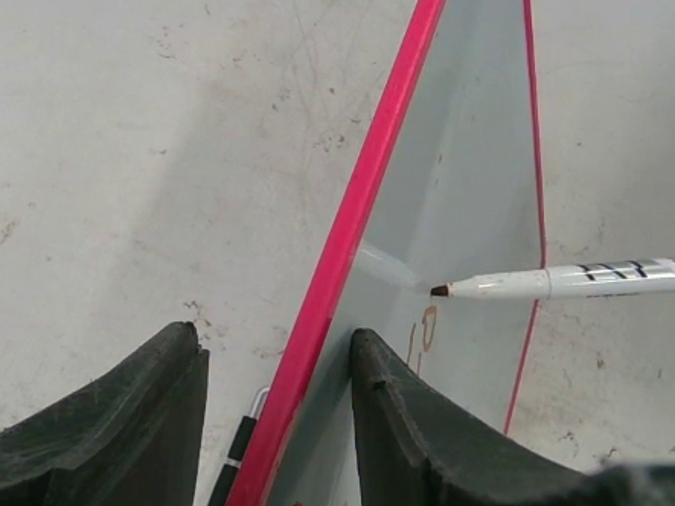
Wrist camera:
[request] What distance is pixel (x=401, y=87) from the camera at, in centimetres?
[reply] Approximately 15.7 centimetres
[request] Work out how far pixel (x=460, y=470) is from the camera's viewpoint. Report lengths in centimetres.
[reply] Approximately 7.2 centimetres
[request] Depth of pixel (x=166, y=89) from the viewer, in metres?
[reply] Approximately 0.463 metres
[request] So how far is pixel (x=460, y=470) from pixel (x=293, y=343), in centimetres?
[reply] Approximately 6.2 centimetres
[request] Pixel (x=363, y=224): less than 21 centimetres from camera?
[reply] Yes
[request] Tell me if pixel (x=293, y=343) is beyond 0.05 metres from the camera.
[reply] Yes
